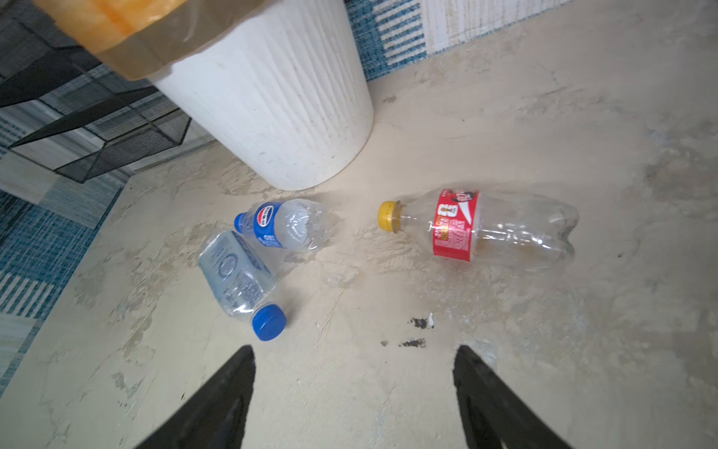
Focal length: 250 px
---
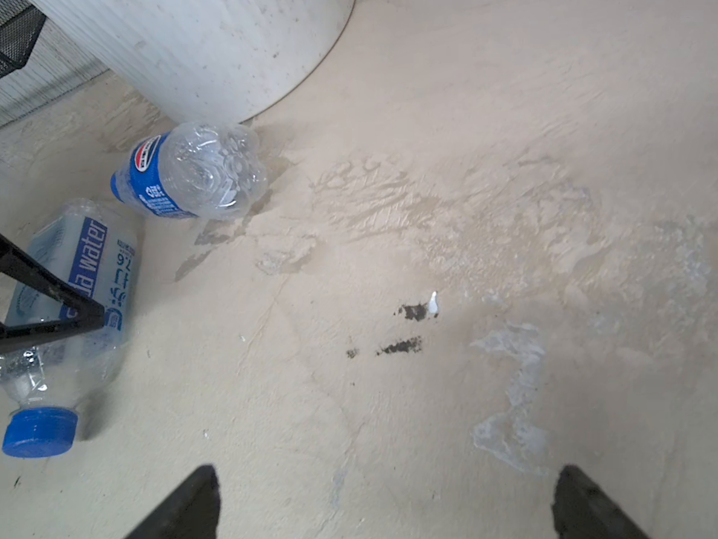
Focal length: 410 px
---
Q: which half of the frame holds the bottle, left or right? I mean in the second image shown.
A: left
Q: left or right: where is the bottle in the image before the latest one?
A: right
